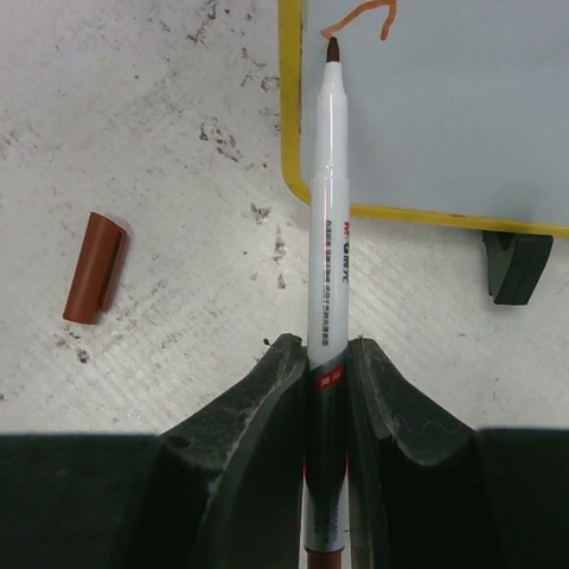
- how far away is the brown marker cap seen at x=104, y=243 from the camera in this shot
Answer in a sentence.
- It's 0.194 meters away.
